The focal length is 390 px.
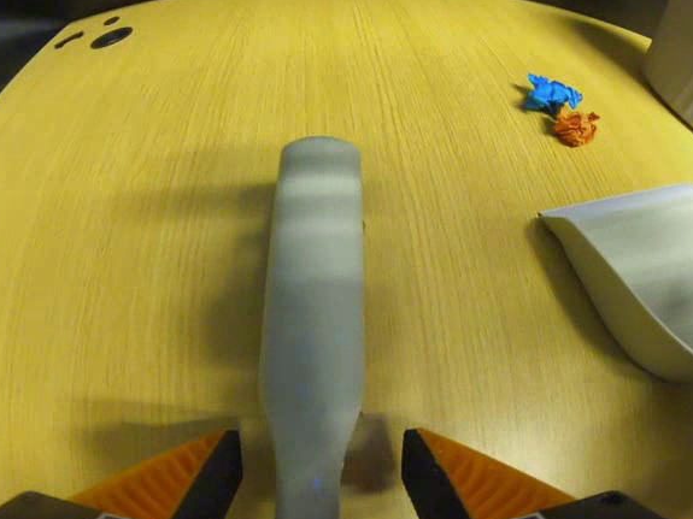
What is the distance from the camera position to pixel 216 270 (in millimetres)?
190

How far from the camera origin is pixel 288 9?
336 mm

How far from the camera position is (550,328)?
183 millimetres

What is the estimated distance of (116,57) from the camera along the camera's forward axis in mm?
295

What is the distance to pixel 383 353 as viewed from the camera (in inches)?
6.88

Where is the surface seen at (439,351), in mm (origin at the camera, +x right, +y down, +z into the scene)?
(45, 49, 176)

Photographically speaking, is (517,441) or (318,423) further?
(517,441)

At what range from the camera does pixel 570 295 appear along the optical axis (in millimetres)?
192

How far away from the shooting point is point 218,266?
0.191 m

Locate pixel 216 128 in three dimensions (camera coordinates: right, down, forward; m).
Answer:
(-0.088, -0.103, 0.240)

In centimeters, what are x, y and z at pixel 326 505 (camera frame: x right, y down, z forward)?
(-0.4, 8.3, 9.3)

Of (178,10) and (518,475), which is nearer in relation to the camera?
(518,475)

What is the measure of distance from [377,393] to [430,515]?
0.077 meters

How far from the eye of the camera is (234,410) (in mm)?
156

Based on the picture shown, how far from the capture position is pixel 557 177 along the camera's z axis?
0.764 feet

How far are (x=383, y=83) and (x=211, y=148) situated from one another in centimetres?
14.3

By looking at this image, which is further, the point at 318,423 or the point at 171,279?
the point at 171,279

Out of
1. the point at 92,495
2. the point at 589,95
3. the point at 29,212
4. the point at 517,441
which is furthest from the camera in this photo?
the point at 589,95

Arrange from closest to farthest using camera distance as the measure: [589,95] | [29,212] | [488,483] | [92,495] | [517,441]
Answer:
[92,495] < [488,483] < [517,441] < [29,212] < [589,95]

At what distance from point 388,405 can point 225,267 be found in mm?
111

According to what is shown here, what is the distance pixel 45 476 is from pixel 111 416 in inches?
2.62

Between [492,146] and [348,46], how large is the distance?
168 millimetres

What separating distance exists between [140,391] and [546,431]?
20.1 cm
